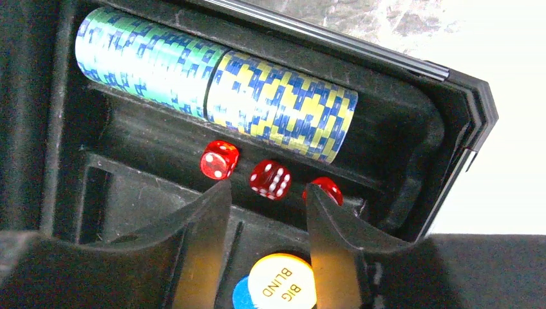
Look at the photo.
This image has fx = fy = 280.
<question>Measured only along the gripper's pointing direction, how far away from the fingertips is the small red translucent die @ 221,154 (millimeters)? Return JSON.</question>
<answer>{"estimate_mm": 21}</answer>
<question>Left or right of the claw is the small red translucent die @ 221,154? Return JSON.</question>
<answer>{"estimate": "left"}</answer>
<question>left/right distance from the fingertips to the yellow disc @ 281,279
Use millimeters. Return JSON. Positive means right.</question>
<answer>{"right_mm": 8}</answer>
